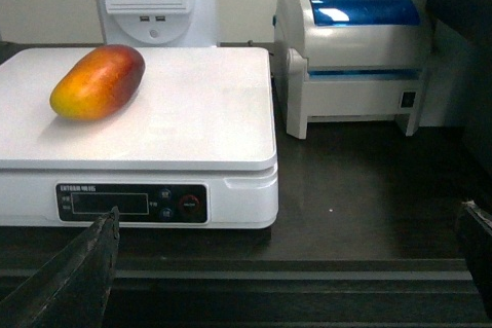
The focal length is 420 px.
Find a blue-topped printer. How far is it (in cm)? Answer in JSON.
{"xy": [352, 41], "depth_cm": 47.6}
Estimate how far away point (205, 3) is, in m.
0.629
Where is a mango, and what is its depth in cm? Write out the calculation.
Location: (101, 82)
Endpoints: (78, 63), (121, 106)
Apparent span = sqrt((121 - 78)^2 + (106 - 63)^2) = 61 px
Real span ≈ 5.8 cm
Distance from the camera = focal length * real span / apparent span = 420 * 5.8 / 61 = 39.9 cm
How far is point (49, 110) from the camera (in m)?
0.425
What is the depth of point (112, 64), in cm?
40.1
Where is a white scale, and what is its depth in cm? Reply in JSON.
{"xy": [156, 167], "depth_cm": 34.9}
